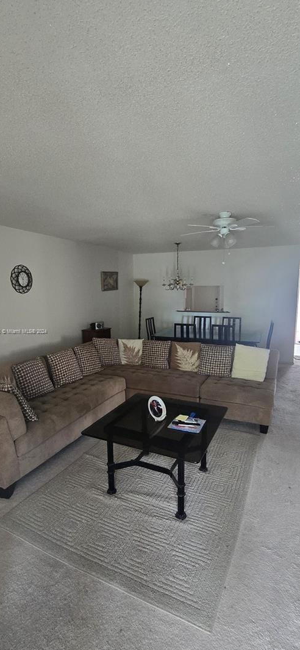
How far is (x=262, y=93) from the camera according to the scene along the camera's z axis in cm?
123

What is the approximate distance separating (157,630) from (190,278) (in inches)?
234

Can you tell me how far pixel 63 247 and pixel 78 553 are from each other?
3992mm

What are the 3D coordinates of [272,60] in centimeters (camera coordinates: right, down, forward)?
(42, -91, 105)

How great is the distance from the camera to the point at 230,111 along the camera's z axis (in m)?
1.35

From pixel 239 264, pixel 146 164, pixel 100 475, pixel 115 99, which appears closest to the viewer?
pixel 115 99

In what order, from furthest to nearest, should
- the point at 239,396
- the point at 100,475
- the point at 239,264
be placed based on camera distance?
the point at 239,264 → the point at 239,396 → the point at 100,475

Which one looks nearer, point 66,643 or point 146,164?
point 66,643

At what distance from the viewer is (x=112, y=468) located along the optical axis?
7.23ft

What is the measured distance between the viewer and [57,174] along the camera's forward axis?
2048mm

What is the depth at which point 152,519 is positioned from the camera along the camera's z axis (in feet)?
6.45

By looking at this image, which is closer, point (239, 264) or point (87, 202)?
point (87, 202)

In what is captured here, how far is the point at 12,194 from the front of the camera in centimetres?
246

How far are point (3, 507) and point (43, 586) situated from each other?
0.75 metres

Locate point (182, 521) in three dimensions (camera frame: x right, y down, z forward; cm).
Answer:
(21, 130, 195)

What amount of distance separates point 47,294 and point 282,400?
363 cm

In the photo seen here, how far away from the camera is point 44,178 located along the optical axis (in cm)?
213

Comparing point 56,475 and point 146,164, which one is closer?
point 146,164

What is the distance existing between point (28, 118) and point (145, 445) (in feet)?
6.53

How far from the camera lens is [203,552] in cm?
172

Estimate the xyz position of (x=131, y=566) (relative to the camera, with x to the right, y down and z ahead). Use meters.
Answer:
(-0.10, 1.35, 1.63)

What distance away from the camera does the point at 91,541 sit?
5.86 ft

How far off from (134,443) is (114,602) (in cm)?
84
